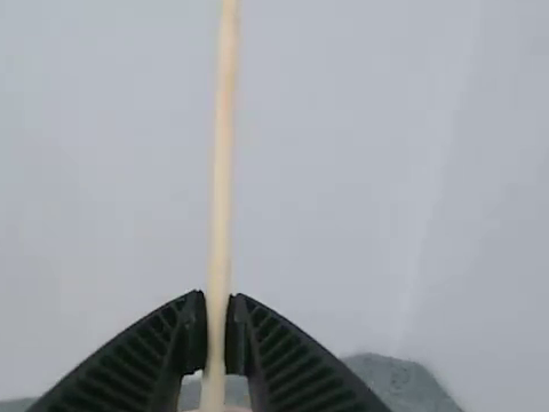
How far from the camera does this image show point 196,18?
1.270 ft

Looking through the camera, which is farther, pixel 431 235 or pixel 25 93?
pixel 431 235

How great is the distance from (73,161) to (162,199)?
0.255 feet

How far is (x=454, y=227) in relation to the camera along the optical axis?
1.709ft

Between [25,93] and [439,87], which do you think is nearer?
[25,93]

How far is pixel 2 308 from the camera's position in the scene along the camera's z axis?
400 mm

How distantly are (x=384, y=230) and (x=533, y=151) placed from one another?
0.502 ft

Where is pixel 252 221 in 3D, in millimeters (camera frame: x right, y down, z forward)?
(-20, 14, 472)

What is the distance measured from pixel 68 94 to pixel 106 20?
0.060m

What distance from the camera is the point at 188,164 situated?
426 millimetres

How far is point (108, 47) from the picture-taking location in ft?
1.211

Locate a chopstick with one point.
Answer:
(222, 157)

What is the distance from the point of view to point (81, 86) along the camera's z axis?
37.1 cm

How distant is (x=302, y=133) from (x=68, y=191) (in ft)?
0.668

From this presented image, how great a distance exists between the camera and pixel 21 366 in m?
0.420

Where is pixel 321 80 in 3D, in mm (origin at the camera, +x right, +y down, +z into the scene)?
(41, -108, 450)

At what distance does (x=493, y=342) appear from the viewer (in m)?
0.498
